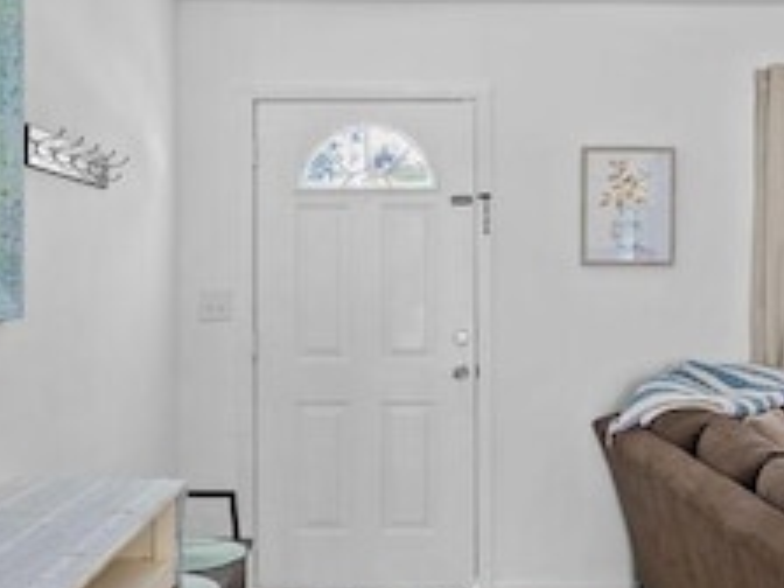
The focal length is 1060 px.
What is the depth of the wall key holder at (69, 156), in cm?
293.0
